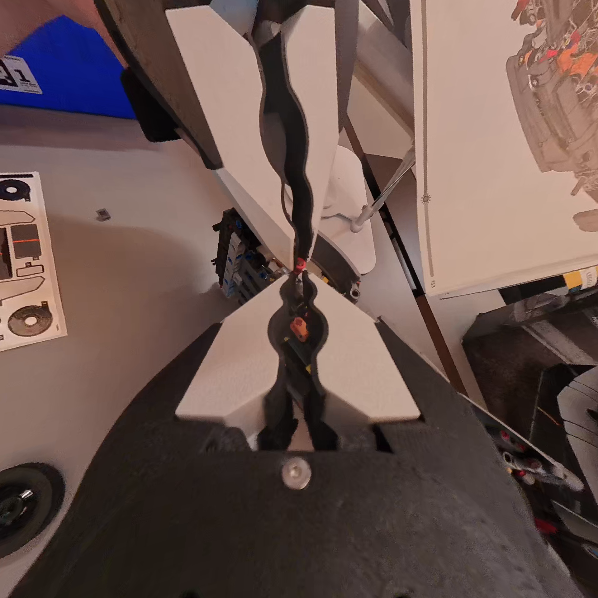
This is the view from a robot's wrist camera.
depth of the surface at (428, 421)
6.2cm

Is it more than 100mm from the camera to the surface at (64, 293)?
yep

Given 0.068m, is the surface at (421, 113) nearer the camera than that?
nope

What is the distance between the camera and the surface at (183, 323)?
22.5cm

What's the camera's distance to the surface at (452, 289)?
17.6cm

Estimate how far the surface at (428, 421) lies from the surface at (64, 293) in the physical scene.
26.4cm

